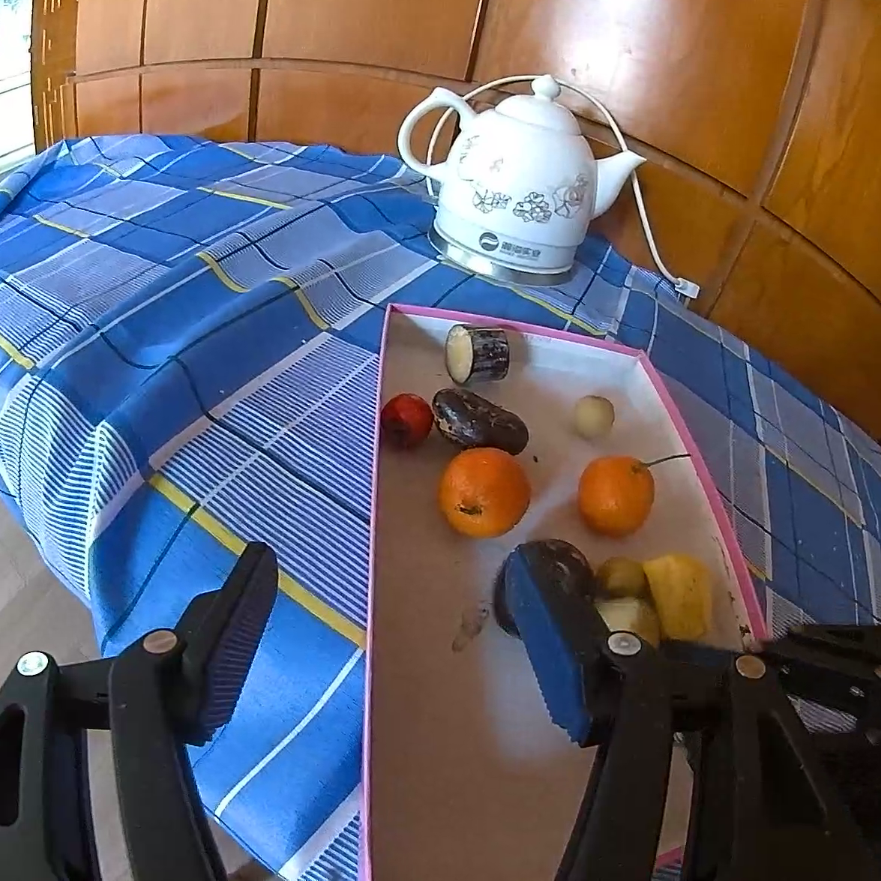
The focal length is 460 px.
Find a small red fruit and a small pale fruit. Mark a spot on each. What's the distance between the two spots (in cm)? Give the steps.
Small red fruit: pixel (408, 418), depth: about 22.3 cm
Small pale fruit: pixel (678, 581), depth: about 16.7 cm
Offset in the image plane: about 14.0 cm
Depth offset = 22.3 - 16.7 = 5.6 cm
Straight-line distance = sqrt(offset in the image plane^2 + depth offset^2) = sqrt(14.0^2 + 5.6^2) = 15.1 cm
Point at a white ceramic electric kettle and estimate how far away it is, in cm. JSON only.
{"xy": [520, 178], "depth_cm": 33.7}
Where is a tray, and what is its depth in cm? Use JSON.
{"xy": [474, 787], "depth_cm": 12.8}
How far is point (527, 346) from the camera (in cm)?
29.6
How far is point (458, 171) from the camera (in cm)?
36.9
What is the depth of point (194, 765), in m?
0.136
